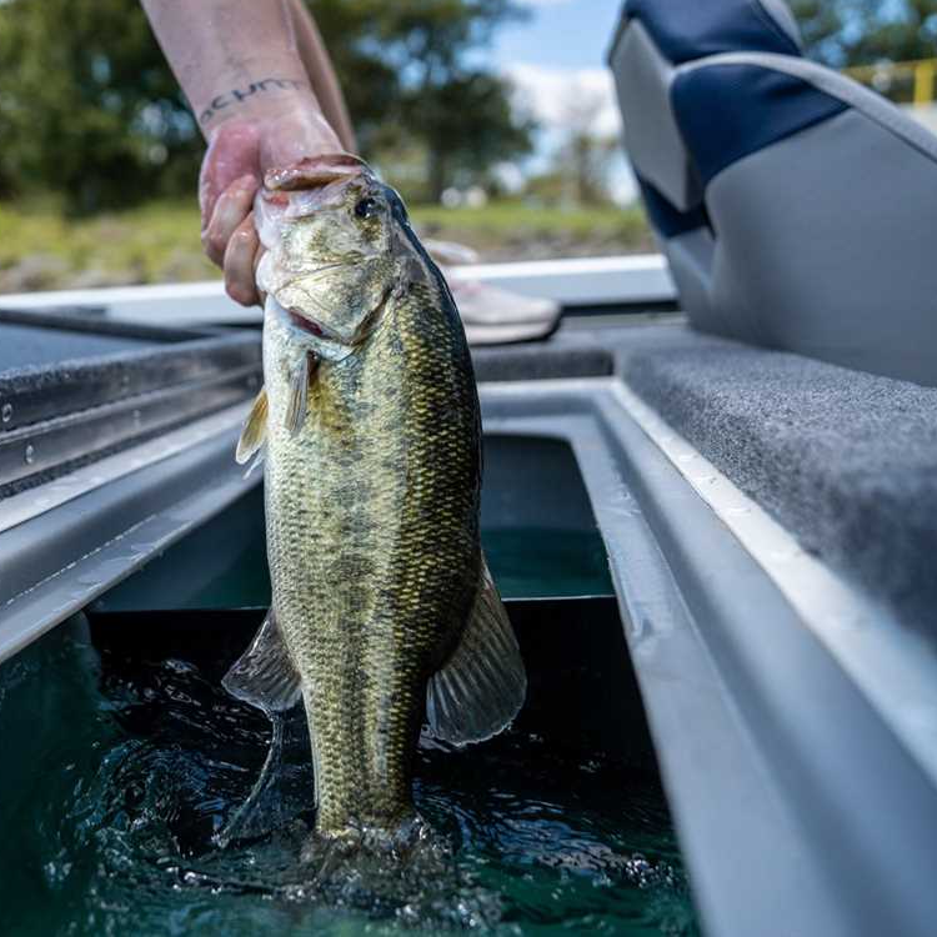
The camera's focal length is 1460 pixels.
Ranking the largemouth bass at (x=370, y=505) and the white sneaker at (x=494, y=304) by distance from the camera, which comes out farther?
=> The white sneaker
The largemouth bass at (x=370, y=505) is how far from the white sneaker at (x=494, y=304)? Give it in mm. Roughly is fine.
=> ~750 millimeters
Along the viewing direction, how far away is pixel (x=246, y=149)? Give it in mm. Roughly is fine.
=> ~971 millimeters
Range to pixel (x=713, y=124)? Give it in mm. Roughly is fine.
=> ~1216 millimeters
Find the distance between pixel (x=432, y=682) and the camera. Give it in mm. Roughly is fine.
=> ~808 millimeters
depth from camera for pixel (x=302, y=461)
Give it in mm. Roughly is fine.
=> ~820 millimeters
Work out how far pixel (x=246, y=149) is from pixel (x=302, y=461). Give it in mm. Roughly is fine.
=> ~255 millimeters
